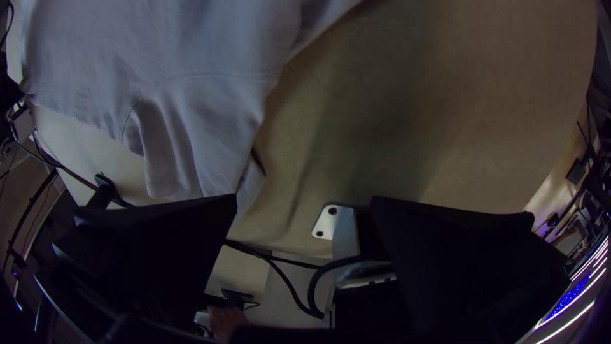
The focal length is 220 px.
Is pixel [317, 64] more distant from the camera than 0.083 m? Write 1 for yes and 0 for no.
1

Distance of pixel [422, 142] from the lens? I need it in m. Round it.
Roughly 0.14 m.

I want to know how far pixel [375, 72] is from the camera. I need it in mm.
Roughly 120 mm.

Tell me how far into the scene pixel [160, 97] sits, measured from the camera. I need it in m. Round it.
Roughly 0.13 m.

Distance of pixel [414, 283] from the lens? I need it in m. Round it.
Roughly 0.07 m.

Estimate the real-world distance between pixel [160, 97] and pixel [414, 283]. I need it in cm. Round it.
Roughly 19 cm.

